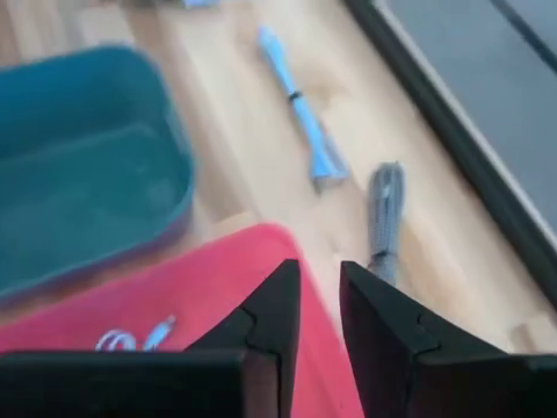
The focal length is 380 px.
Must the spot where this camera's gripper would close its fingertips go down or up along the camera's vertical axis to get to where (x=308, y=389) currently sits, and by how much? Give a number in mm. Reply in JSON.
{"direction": "down", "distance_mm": 104}

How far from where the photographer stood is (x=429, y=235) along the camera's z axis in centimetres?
30.7

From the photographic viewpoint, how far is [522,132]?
4.295ft

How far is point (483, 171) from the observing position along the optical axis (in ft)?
1.048

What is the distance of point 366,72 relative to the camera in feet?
1.207

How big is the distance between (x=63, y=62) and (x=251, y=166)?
15.2cm

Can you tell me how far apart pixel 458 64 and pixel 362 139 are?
52.22 inches

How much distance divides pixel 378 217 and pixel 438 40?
143.1 centimetres

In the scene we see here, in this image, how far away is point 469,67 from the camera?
4.617 feet

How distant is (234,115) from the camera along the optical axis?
0.339 meters

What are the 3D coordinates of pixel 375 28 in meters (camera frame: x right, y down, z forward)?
(0.098, -0.183, 0.380)

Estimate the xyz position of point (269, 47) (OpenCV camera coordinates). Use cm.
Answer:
(-0.8, -15.7, 36.6)

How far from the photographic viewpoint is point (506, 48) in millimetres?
1461

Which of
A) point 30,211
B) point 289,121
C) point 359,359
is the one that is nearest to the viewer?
point 359,359

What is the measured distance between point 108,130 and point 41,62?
0.243 feet

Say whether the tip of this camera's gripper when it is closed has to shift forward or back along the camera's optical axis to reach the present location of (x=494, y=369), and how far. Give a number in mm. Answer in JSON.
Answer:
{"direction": "back", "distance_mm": 70}

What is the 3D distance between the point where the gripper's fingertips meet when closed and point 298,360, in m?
0.177

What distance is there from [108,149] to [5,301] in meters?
0.135

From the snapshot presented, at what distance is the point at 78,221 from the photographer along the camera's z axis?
291 millimetres

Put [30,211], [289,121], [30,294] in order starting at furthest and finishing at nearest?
[289,121] > [30,211] > [30,294]

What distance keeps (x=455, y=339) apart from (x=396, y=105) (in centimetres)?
32.7

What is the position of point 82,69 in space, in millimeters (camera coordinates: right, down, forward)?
(-136, -97, 263)

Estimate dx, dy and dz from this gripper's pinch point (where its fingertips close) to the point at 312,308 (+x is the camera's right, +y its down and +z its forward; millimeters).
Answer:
(13, 54, 169)

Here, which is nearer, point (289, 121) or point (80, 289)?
point (80, 289)

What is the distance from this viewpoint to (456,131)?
0.331 meters

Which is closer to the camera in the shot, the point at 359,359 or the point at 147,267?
the point at 359,359
